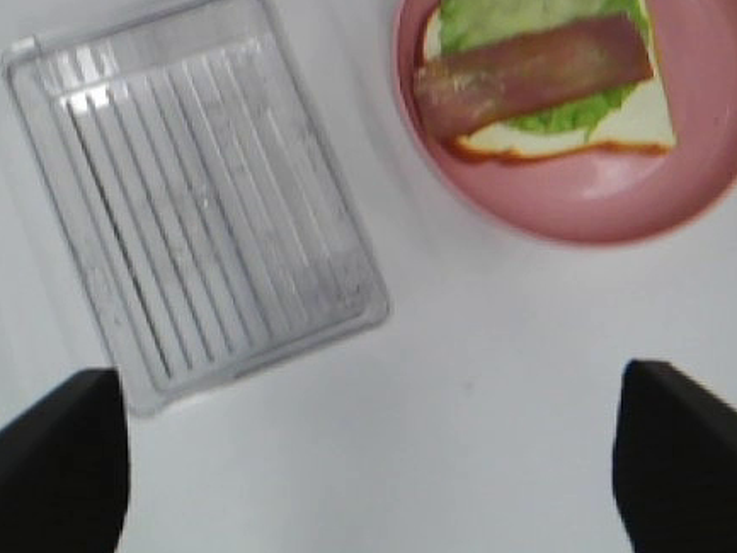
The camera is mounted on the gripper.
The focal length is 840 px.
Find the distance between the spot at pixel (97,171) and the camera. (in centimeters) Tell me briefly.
Relative to the camera, the spot at pixel (97,171) sits at a depth of 44.6 cm.
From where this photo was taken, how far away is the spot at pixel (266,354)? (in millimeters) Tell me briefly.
The estimated depth of the spot at pixel (266,354) from the camera is 446 mm.
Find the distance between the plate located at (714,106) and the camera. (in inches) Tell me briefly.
From the viewpoint of this photo, the plate located at (714,106) is 18.5 in away.
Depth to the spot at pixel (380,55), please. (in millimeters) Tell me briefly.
The spot at pixel (380,55) is at a depth of 466 mm.
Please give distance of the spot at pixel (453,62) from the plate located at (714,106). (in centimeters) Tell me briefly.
From the spot at pixel (453,62) to the plate located at (714,106) it is 15.4 cm.
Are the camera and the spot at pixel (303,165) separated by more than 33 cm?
Yes.
